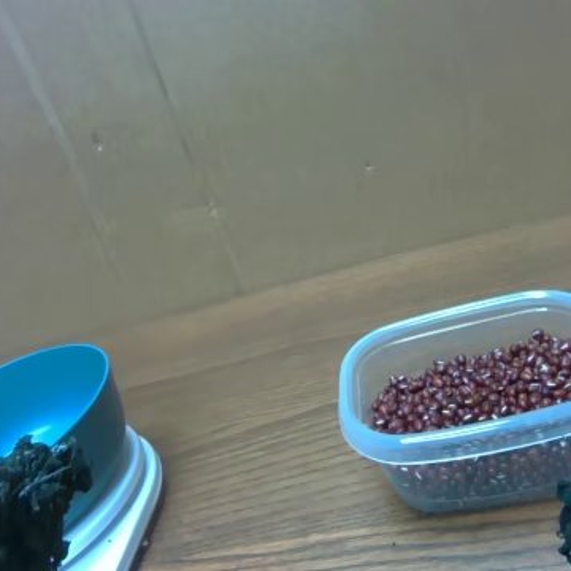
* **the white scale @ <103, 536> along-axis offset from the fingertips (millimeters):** 150
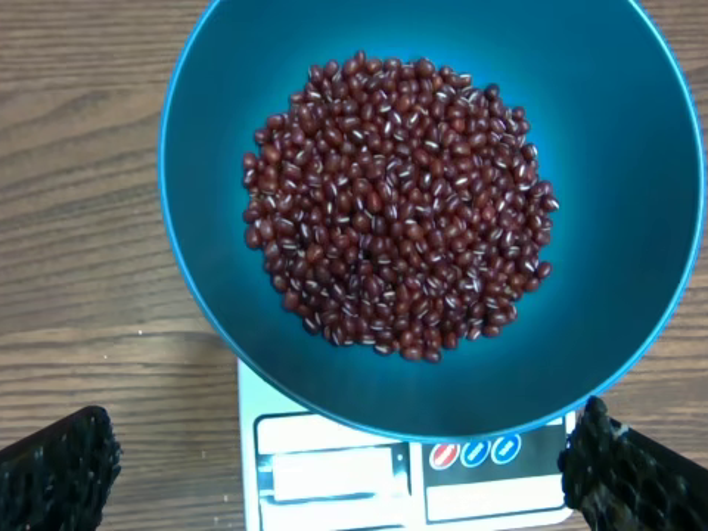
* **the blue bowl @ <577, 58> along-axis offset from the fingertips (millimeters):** 125
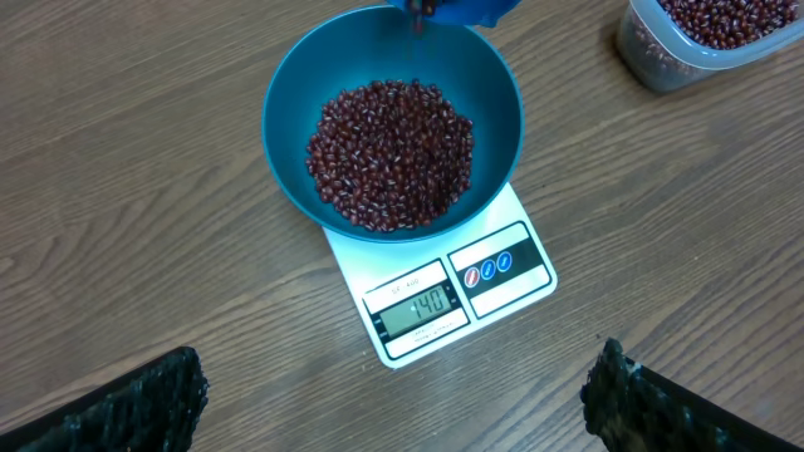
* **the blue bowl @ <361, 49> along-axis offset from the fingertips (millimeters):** 263
